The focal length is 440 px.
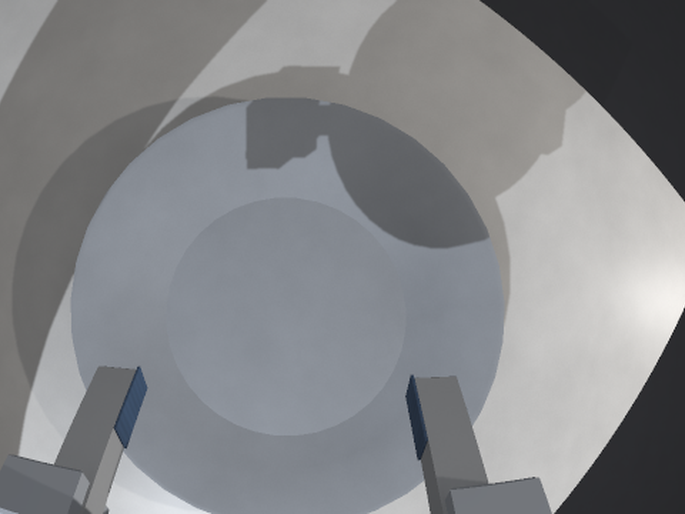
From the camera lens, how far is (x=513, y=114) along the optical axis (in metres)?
0.234

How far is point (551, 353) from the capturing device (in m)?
0.232

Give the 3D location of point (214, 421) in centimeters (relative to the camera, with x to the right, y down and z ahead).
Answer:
(-6.6, 8.6, 20.9)

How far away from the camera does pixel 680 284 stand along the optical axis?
0.798 ft

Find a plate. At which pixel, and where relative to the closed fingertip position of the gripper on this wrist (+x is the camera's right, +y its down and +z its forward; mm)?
(286, 304), offset (-8, -14, 93)

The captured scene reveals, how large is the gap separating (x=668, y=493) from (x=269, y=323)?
57.08 inches

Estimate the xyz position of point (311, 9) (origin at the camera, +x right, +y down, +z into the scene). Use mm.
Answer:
(-16, -144, 225)

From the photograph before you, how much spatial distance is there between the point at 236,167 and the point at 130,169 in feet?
0.173

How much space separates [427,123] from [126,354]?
0.201 meters

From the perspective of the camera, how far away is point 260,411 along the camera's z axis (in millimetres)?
213

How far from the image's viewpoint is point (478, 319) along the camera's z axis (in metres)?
0.208

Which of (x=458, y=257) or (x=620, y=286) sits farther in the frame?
(x=620, y=286)

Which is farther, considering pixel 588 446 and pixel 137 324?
pixel 588 446

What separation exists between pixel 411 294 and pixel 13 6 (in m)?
0.329

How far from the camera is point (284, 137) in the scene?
206 millimetres

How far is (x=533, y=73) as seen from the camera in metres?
0.236

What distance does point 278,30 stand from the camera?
0.732ft

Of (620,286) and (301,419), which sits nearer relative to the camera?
(301,419)
